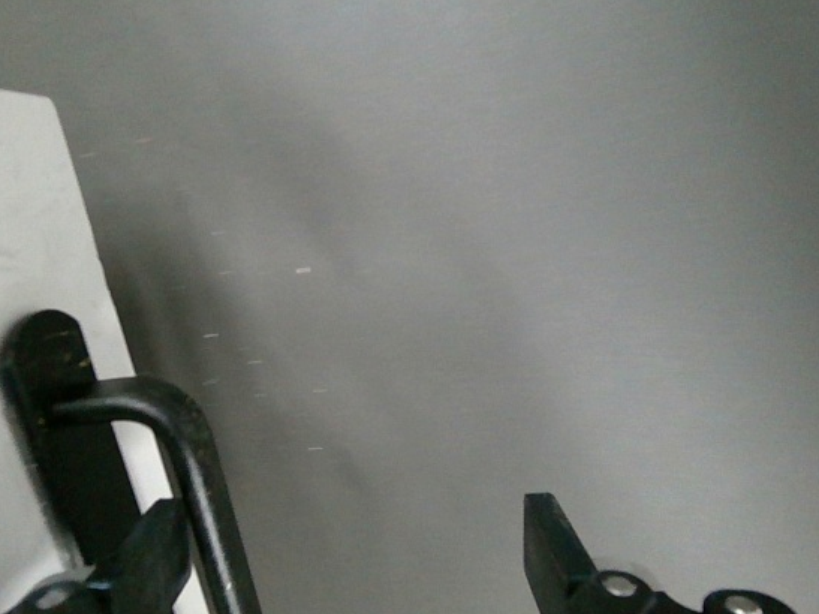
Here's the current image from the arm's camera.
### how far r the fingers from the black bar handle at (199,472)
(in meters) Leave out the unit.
0.052

